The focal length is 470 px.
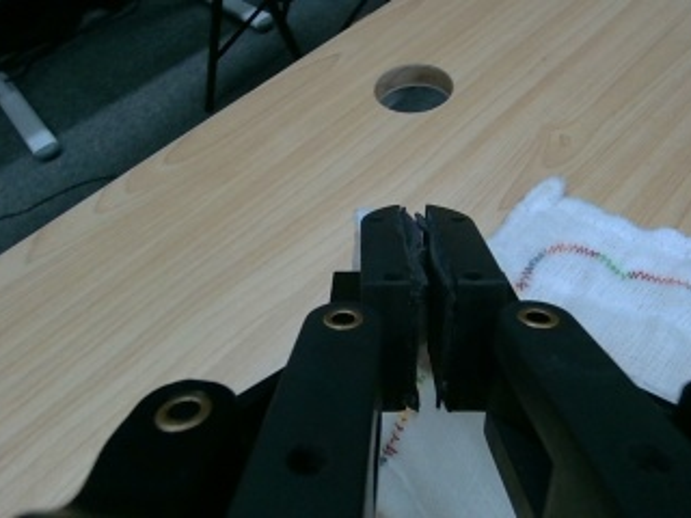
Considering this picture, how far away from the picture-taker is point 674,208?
217 mm

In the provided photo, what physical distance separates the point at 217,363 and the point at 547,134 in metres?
0.212

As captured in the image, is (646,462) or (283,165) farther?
(283,165)

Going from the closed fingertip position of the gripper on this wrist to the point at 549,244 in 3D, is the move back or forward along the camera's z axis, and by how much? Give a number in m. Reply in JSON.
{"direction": "forward", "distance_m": 0.104}

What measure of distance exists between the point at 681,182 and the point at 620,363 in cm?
11.1

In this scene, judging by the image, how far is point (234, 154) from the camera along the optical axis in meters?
0.286

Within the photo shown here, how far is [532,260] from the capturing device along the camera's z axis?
8.38 inches

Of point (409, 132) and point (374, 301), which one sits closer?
point (374, 301)

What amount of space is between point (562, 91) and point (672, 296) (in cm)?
14.6

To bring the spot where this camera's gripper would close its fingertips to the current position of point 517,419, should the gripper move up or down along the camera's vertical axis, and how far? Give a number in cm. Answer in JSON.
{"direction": "down", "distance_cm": 1.9}

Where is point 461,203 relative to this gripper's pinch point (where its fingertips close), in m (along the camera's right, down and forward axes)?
(0.041, -0.036, 0.126)

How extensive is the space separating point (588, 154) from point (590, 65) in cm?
8.2

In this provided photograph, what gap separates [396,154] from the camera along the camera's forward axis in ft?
0.871

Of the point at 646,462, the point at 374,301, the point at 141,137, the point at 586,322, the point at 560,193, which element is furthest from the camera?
the point at 141,137

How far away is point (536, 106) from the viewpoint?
272 millimetres

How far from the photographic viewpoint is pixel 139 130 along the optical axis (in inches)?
55.14

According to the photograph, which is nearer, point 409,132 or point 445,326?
point 445,326

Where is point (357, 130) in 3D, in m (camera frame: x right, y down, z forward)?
(0.008, -0.077, 0.282)

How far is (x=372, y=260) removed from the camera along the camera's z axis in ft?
0.286

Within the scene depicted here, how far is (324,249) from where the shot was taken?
0.235 metres

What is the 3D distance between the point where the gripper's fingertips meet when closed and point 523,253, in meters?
0.123

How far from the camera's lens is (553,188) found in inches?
9.22

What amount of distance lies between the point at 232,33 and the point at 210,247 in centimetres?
155.4

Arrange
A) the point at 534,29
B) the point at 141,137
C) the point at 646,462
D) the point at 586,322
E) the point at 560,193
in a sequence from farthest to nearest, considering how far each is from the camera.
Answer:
the point at 141,137, the point at 534,29, the point at 560,193, the point at 586,322, the point at 646,462

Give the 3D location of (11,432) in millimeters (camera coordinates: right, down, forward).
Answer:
(-138, 72, 206)

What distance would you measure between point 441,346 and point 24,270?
0.252 m

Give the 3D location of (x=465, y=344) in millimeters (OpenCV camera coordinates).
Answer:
(22, 15, 82)
